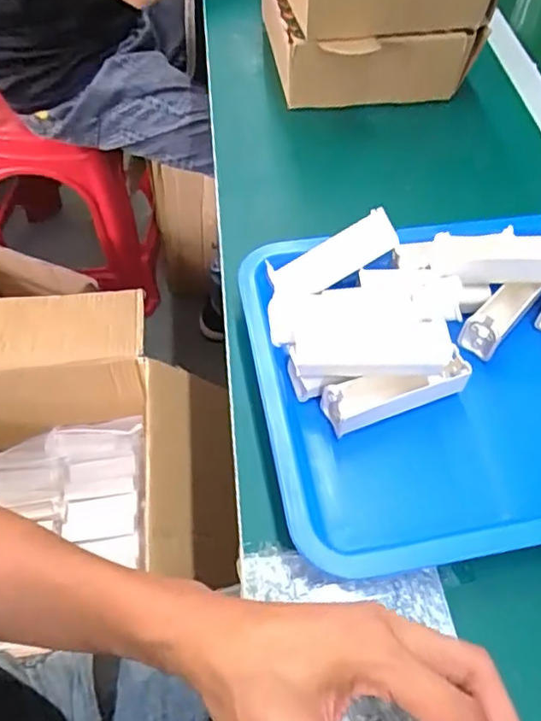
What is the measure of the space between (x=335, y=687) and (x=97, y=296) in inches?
31.10

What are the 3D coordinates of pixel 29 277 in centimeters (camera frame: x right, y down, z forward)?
(-48.2, -16.8, 124.1)

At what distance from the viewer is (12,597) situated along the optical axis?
325 millimetres

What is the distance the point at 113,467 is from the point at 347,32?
2.267 feet

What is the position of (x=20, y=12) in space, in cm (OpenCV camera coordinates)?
(-38.6, -53.9, 94.6)

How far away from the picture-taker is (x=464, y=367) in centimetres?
42.1

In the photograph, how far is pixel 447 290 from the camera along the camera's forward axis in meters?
0.450

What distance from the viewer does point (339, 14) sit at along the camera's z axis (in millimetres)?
578

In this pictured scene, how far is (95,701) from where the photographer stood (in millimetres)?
478

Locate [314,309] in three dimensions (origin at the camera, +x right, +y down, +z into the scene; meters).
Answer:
(0.033, -0.038, 0.457)

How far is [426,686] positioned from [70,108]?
102.2cm

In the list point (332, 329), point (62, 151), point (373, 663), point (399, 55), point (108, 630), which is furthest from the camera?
point (62, 151)

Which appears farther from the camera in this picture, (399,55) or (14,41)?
(14,41)

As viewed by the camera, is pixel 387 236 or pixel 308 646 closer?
pixel 308 646

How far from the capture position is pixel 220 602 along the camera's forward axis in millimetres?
312

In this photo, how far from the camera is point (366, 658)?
26.6 centimetres

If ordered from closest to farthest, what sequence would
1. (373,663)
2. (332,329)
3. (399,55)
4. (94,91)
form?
(373,663) → (332,329) → (399,55) → (94,91)

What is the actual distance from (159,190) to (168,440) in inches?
21.37

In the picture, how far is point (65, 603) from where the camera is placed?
31.8cm

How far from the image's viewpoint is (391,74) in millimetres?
638

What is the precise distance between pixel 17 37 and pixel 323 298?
2.704ft

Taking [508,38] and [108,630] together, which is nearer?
[108,630]

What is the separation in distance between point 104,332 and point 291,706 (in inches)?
28.47
